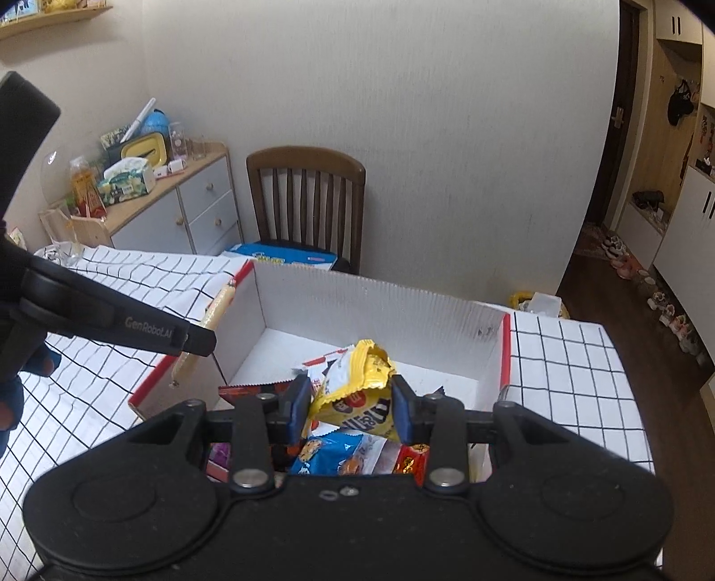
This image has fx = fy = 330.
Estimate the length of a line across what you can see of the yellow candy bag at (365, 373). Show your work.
True size ~ 3.7 cm
Endpoints: (352, 428), (373, 342)
Apparent size = sqrt((373 - 352)**2 + (428 - 342)**2) = 89 px
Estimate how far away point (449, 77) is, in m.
0.749
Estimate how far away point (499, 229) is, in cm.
103.1
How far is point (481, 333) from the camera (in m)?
0.310
